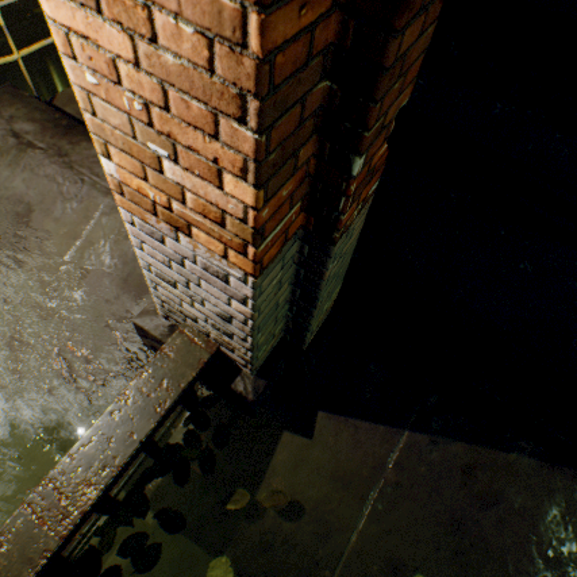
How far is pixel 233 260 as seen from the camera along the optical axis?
153 centimetres

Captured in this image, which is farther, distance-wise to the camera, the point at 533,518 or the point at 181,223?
the point at 533,518

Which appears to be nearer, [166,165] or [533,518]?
[166,165]

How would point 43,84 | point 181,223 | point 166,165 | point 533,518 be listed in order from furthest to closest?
point 43,84 → point 533,518 → point 181,223 → point 166,165

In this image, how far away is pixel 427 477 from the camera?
2597mm

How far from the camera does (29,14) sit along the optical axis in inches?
314

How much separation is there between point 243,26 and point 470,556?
2.85 m

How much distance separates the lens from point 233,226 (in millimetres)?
1353

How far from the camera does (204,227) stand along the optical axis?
147 centimetres

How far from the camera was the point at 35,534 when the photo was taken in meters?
2.00

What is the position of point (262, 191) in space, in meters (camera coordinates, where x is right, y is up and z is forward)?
(-0.06, 0.27, 1.15)

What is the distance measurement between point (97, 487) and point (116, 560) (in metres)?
0.79

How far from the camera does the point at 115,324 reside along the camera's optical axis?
9.89 ft

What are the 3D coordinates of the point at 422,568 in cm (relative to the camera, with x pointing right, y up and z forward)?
(75, -152, 249)

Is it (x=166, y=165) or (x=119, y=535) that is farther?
(x=119, y=535)

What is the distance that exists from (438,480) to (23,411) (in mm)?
2461

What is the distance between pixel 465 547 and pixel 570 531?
596mm

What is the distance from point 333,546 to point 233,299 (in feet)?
5.34

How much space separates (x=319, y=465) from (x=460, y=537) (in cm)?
88

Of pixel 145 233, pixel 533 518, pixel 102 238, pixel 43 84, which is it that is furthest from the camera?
pixel 43 84

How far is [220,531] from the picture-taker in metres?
2.57

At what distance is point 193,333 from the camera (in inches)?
95.9

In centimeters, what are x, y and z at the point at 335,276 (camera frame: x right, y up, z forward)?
(24, 7, 210)
